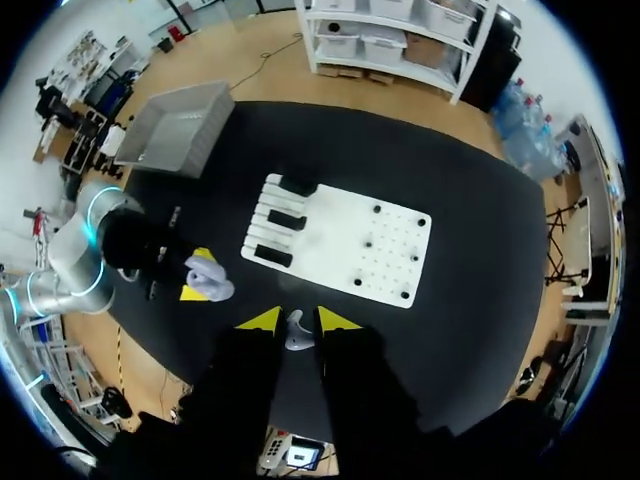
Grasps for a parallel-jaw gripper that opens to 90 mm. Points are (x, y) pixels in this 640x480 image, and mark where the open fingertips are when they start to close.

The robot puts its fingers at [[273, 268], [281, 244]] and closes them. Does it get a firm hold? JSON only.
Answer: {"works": true}

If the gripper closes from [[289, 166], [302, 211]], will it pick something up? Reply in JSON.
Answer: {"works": true}

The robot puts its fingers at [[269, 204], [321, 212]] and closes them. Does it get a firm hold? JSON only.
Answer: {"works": false, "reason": "misses"}

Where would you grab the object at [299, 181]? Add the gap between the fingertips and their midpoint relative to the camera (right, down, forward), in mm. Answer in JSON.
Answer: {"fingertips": [[294, 201], [305, 176]], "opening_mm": 47, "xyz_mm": [-12, -74, 346]}

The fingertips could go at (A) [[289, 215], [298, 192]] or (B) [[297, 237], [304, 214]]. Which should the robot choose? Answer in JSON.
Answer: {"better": "B", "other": "finger_hits_object"}

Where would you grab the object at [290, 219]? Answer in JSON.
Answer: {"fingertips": [[285, 234], [293, 210]]}

